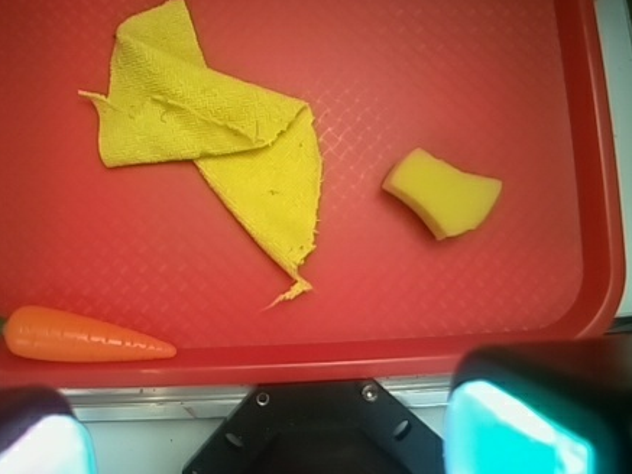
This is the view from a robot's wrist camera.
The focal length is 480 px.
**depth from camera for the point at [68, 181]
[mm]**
278 mm.

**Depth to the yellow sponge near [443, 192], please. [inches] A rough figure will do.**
11 in.

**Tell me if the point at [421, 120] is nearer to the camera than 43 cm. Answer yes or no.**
Yes.

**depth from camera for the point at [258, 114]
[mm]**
286 mm.

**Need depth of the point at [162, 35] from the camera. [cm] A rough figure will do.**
29 cm.

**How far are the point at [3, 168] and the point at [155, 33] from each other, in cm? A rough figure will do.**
13 cm.

